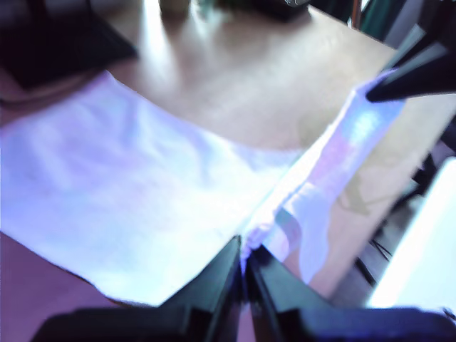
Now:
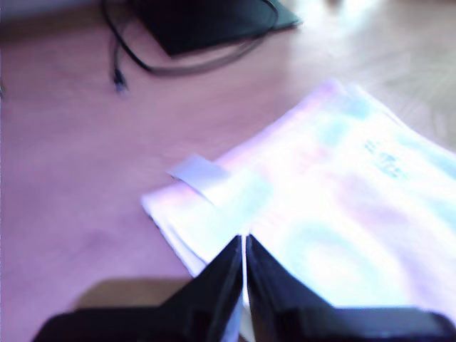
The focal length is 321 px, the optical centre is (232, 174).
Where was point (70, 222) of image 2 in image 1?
out of view
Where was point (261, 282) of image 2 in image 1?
on the gripper
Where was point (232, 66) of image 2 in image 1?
[80, 93]
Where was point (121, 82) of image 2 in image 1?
out of view
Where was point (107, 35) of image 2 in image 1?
out of view
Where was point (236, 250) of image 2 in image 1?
on the gripper
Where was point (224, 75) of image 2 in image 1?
[73, 101]
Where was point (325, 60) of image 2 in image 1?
[157, 81]
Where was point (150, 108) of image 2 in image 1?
[8, 135]
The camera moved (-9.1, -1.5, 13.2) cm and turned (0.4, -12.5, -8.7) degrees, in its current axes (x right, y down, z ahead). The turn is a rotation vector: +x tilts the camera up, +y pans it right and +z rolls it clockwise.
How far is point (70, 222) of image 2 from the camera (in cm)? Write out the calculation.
Match in image 1: out of view, so can't triangulate
Depth by eye ≈ 21.9 cm
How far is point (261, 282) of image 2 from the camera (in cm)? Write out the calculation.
Match in image 1: it moves with the camera, so can't triangulate
Depth by eye ≈ 9.2 cm
